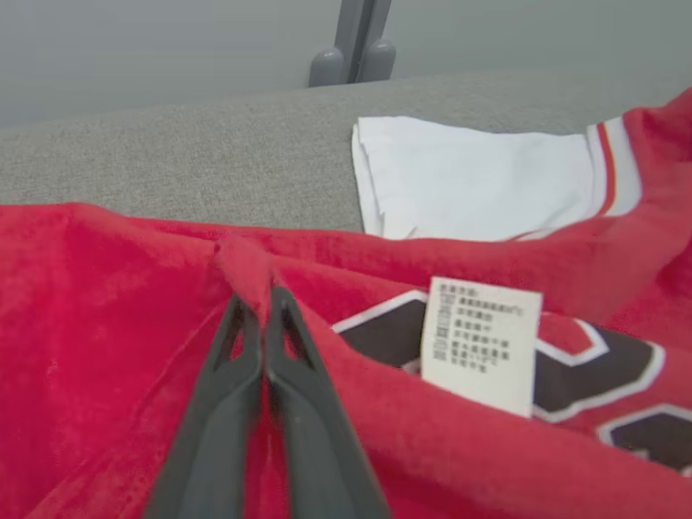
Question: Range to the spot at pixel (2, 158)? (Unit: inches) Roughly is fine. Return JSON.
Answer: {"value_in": 7}

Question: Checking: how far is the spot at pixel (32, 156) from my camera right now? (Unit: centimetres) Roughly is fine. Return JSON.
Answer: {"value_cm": 18}

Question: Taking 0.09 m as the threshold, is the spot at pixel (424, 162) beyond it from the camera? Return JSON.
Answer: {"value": true}

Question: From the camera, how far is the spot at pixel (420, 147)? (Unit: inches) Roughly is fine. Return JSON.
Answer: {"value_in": 9}

